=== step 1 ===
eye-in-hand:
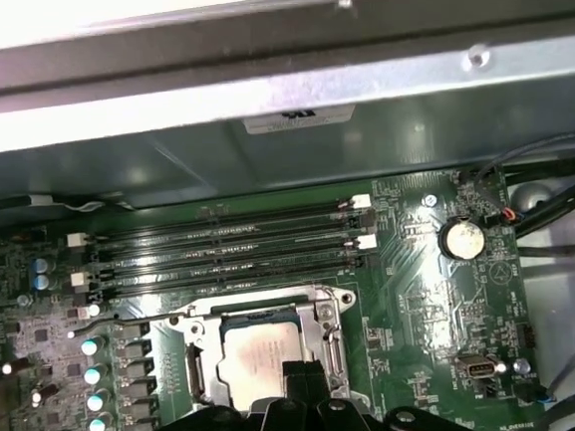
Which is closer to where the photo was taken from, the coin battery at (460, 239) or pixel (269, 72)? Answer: pixel (269, 72)
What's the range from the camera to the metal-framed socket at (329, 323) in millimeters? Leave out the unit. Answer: 206
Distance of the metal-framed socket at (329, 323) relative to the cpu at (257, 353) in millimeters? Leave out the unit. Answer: 40
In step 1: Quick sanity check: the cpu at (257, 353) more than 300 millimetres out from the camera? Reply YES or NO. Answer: NO.
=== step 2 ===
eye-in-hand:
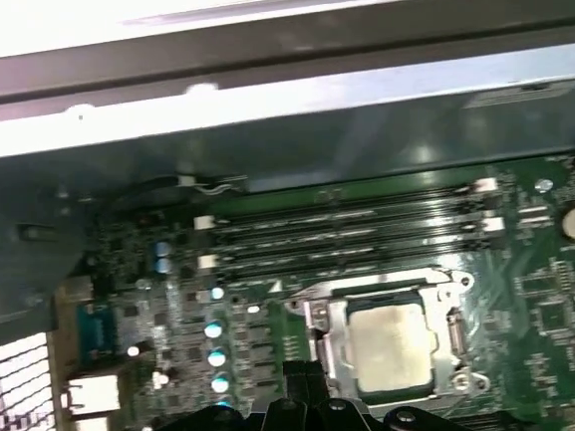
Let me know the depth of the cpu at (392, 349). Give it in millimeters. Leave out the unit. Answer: 206
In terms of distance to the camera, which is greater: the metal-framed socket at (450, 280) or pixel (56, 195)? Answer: metal-framed socket at (450, 280)
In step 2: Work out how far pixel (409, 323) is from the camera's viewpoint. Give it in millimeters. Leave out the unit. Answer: 207
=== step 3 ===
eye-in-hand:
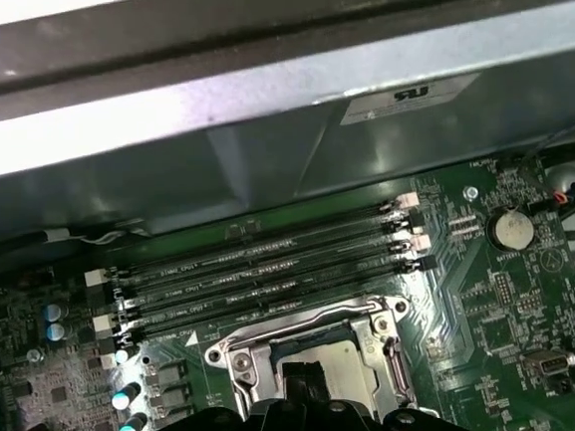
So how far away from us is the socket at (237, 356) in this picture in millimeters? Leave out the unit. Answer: 185
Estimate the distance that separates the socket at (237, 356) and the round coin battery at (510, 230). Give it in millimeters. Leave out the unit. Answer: 149
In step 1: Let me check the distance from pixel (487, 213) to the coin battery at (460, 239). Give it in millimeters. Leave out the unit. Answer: 23
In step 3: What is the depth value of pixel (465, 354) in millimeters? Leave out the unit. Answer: 196
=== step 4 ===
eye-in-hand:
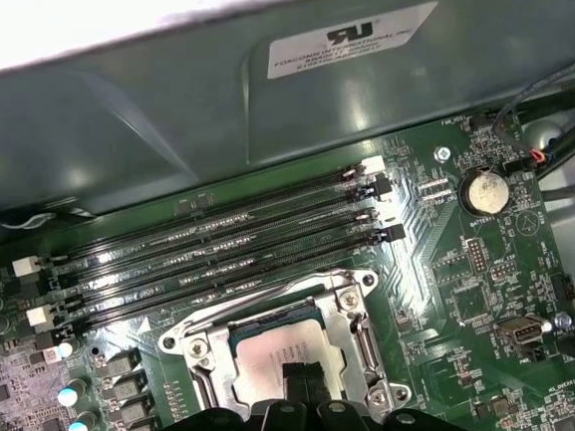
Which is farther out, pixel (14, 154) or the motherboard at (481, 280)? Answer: motherboard at (481, 280)
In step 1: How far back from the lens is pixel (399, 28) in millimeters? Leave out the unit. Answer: 69
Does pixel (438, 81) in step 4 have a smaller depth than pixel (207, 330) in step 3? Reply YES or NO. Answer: YES.
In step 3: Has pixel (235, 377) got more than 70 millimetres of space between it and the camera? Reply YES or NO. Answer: YES.
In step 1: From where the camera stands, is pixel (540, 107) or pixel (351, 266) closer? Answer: pixel (540, 107)
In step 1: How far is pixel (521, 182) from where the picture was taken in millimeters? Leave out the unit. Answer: 235
